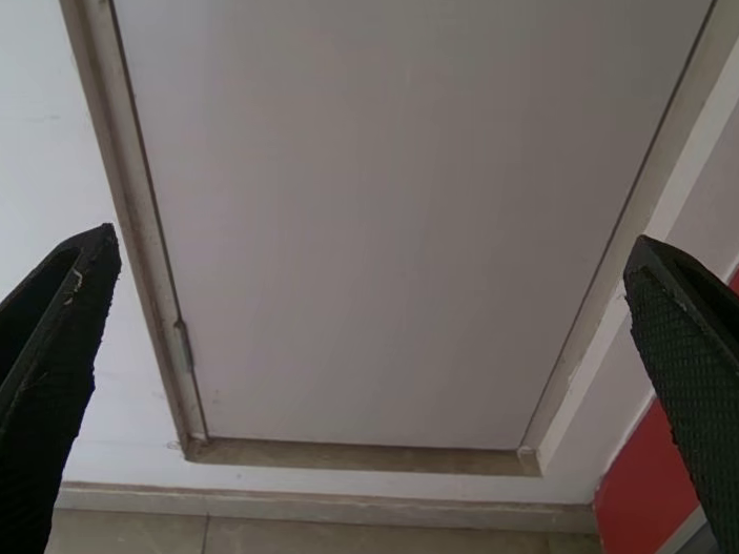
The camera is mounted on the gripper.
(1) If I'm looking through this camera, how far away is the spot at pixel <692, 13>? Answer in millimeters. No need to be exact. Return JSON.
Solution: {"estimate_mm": 594}
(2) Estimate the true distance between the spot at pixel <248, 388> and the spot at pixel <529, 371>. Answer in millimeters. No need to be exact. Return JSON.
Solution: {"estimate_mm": 397}
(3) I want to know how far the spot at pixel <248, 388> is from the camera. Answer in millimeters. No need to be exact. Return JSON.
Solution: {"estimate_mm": 985}
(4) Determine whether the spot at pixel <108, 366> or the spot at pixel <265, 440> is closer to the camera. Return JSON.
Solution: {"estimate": "spot at pixel <108, 366>"}
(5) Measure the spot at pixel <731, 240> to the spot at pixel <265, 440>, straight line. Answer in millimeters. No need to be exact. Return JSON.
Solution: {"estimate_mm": 715}
